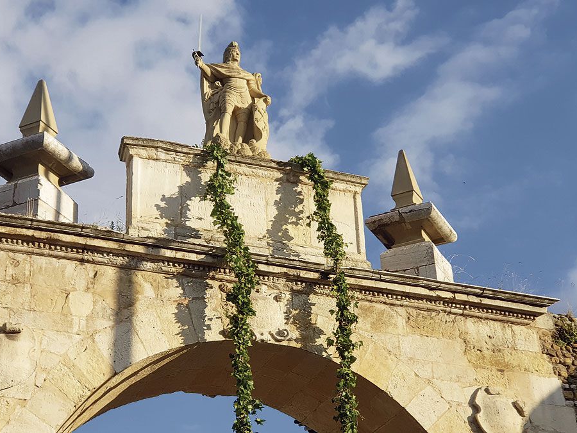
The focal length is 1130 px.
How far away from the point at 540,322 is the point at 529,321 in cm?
16

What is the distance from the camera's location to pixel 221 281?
9580mm

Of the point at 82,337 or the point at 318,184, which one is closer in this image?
the point at 82,337

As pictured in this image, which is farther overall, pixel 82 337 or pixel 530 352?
pixel 530 352

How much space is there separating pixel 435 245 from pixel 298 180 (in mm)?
1682

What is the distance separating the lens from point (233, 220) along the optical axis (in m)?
9.71

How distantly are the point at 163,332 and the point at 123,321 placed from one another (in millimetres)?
341

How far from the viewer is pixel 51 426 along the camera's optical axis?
8499mm

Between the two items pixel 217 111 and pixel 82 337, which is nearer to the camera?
pixel 82 337

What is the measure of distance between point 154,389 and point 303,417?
156 centimetres

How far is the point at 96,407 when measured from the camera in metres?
9.29

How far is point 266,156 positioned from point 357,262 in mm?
1368

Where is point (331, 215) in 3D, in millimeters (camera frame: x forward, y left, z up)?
(10616, -407, 6)

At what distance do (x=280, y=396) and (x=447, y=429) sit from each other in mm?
1611

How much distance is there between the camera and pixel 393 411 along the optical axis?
32.6 ft

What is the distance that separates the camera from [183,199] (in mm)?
10074

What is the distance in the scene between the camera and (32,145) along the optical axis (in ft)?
32.2

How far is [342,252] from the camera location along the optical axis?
1003 cm

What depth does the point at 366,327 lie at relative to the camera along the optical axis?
9.96 metres

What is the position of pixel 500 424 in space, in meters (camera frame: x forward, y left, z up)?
(9.95, -1.87, -1.83)

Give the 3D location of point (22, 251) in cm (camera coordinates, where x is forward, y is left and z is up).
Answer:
(910, 215, -28)
